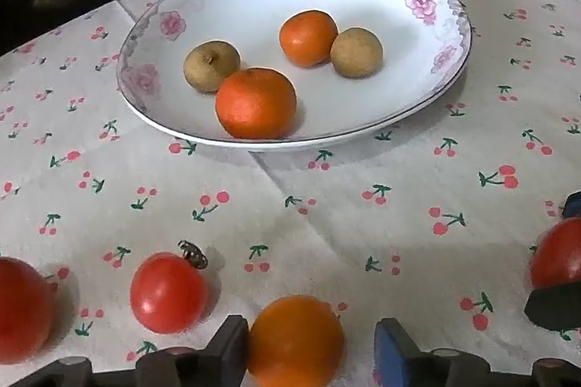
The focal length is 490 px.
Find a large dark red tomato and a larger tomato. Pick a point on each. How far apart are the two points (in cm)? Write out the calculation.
Large dark red tomato: pixel (4, 302), depth: about 14.8 cm
Larger tomato: pixel (168, 291), depth: about 16.2 cm
Offset across the image: about 6.1 cm
Depth offset = 16.2 - 14.8 = 1.4 cm
Total distance = sqrt(offset across the image^2 + depth offset^2) = sqrt(6.1^2 + 1.4^2) = 6.3 cm
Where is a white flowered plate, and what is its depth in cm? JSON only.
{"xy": [240, 4], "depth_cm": 28.6}
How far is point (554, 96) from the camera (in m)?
0.236
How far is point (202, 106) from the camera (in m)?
0.235
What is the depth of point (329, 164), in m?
0.219
